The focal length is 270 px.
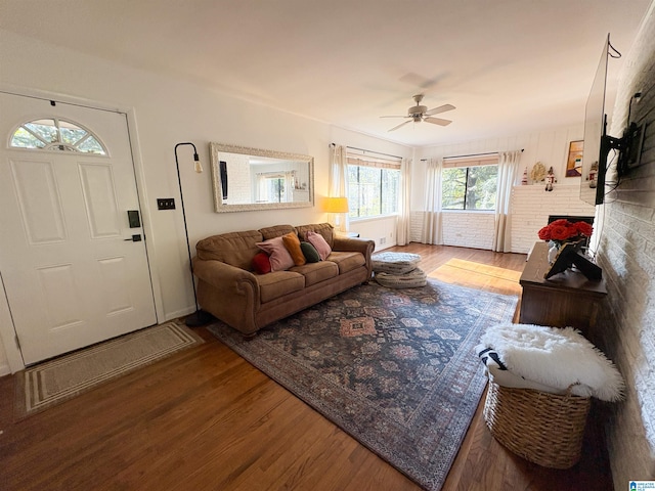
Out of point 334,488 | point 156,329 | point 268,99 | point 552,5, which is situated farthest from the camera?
point 268,99

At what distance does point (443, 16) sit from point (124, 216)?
2.96 m

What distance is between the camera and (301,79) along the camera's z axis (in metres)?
2.64

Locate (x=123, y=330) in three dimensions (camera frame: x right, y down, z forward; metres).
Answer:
(-1.94, 0.81, 2.55)

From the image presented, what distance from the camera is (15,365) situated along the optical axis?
204cm

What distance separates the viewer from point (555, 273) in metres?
1.67

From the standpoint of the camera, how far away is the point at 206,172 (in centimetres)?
297

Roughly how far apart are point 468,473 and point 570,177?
5.74m

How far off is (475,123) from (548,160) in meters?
1.90

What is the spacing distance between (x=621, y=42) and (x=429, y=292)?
276 cm

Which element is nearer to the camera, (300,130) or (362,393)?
(362,393)

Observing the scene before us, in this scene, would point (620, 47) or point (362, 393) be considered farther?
point (620, 47)

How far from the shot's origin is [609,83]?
276cm

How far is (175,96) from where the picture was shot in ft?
8.76

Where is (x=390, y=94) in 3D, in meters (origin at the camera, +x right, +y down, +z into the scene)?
(0.72, -1.72, 3.06)

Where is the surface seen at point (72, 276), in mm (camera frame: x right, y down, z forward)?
(-2134, 261, 2248)

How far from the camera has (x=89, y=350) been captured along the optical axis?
2.33 m

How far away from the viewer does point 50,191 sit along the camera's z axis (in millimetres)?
2098

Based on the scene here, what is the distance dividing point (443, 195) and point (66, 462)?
22.7 ft

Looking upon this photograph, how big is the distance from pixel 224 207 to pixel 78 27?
1.73m

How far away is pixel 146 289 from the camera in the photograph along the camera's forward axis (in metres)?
2.66

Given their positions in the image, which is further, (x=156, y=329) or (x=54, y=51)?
(x=156, y=329)

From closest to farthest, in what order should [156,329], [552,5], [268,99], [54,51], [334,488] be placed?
[334,488], [552,5], [54,51], [156,329], [268,99]
